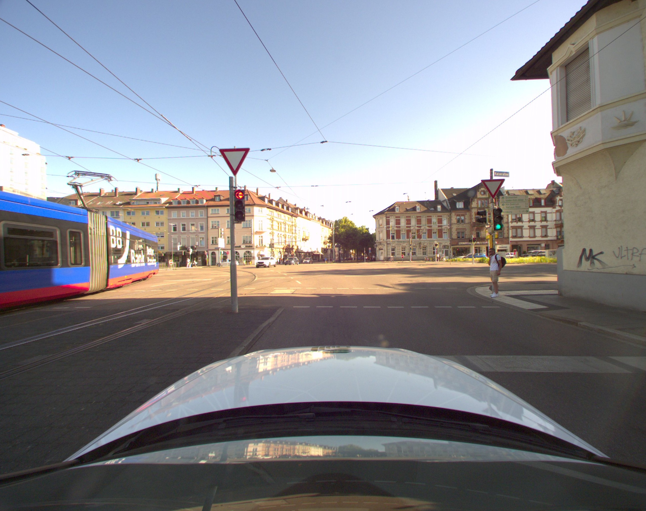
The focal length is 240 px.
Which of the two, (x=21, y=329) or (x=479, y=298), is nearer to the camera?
(x=21, y=329)

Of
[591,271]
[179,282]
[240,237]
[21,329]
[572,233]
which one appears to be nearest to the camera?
[21,329]

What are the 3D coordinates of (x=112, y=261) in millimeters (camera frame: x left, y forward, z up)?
(9163, 10308, -332)

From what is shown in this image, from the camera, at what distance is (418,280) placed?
1379 cm

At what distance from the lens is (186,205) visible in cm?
5774

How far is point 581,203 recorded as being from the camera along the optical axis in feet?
22.9

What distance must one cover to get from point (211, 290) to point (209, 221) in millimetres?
53841

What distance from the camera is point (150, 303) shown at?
783cm

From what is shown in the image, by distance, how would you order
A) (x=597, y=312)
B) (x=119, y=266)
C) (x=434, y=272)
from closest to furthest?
1. (x=597, y=312)
2. (x=119, y=266)
3. (x=434, y=272)

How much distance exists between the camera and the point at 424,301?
7.80 m

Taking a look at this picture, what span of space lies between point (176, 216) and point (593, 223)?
68317 millimetres

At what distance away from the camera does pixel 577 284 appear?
7105 millimetres

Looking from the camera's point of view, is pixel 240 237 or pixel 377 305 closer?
pixel 377 305

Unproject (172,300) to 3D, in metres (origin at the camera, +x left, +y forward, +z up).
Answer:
(5.31, 8.26, -1.56)

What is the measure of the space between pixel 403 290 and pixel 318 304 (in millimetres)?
4428

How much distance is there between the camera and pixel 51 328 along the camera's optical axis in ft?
16.5

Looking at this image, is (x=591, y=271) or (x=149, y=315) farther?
(x=591, y=271)

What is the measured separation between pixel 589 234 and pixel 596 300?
70.7 inches

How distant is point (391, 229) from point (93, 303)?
55.1 m

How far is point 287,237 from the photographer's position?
7063 centimetres

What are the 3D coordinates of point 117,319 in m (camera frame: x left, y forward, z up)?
(4.97, 5.72, -1.53)

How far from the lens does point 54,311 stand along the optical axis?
684 centimetres

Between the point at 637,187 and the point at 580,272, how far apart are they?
2454mm
